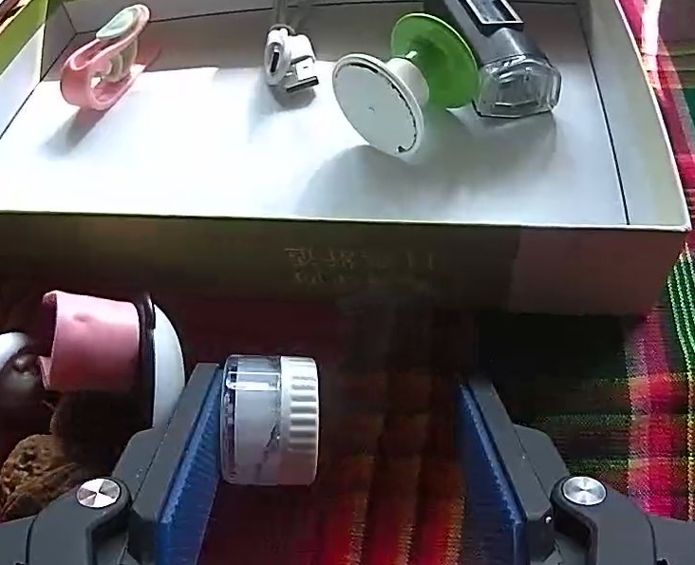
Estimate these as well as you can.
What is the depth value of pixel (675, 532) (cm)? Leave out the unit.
7.4
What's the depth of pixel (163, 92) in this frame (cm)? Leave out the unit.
21.1
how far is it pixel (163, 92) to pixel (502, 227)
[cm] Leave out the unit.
15.6
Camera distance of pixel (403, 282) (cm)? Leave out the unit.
13.3
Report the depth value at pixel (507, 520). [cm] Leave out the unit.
7.9
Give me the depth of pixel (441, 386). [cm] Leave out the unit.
13.4
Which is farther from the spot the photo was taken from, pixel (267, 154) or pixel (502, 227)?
pixel (267, 154)
